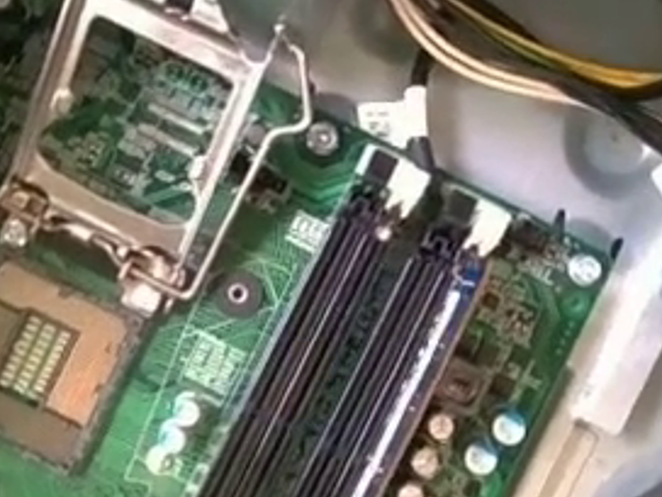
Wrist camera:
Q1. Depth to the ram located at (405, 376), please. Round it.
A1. 0.23 m

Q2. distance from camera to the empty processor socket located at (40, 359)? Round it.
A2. 0.23 m

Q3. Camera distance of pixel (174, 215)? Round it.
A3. 0.23 m

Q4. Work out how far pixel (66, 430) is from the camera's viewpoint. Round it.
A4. 0.23 m

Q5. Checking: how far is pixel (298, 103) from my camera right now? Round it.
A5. 0.24 m

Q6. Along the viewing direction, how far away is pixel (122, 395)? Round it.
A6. 0.23 m

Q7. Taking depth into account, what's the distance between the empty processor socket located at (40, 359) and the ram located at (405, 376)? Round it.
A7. 0.09 m

